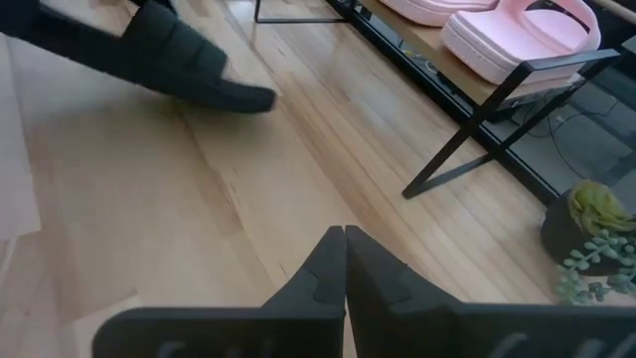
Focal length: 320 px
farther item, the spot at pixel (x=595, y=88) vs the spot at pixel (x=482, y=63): The spot at pixel (x=595, y=88).
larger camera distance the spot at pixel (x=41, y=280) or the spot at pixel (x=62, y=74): The spot at pixel (x=62, y=74).
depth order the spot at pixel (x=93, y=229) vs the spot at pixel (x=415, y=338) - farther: The spot at pixel (x=93, y=229).
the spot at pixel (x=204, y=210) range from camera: 11 inches.
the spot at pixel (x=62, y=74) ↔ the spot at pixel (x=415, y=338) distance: 17 inches.
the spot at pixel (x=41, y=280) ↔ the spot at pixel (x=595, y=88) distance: 114 inches.
